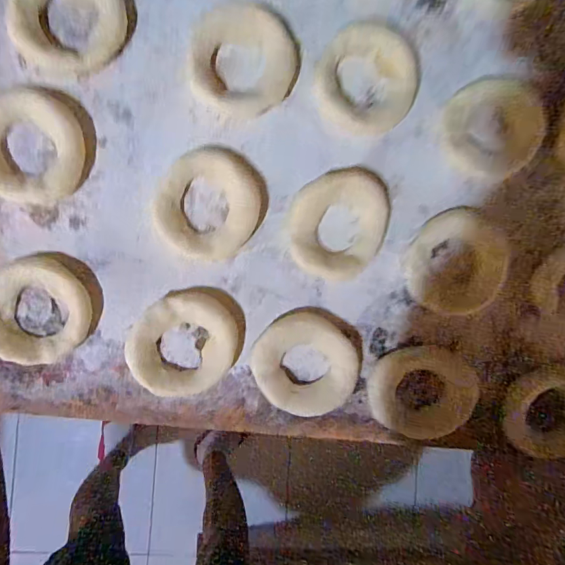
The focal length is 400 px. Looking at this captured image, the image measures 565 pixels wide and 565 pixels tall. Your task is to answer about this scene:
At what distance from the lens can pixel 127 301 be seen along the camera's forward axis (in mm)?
242

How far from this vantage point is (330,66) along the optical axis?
0.792 ft

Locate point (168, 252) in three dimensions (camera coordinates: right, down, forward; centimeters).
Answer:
(-7.2, -1.8, 24.3)

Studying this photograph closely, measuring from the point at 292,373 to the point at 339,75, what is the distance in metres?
0.185

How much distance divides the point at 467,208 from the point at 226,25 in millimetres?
182

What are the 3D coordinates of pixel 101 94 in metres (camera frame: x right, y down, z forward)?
(-0.107, -0.110, 0.224)

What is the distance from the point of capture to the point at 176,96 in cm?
23.1

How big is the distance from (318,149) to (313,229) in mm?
48

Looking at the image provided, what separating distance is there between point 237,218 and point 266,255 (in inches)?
1.17

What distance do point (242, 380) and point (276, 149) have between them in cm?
14.6

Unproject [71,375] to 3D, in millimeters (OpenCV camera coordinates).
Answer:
(-132, 58, 238)

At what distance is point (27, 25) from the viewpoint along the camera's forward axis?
8.22 inches

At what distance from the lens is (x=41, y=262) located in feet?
0.739

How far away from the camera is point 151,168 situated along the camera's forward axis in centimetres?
23.4

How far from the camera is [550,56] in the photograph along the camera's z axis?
0.252 meters

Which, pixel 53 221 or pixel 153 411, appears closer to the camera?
pixel 53 221

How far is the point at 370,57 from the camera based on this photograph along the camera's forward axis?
241mm

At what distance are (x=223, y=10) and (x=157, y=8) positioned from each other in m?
0.039

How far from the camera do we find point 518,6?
25.4 cm

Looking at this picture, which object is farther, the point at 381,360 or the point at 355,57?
the point at 381,360
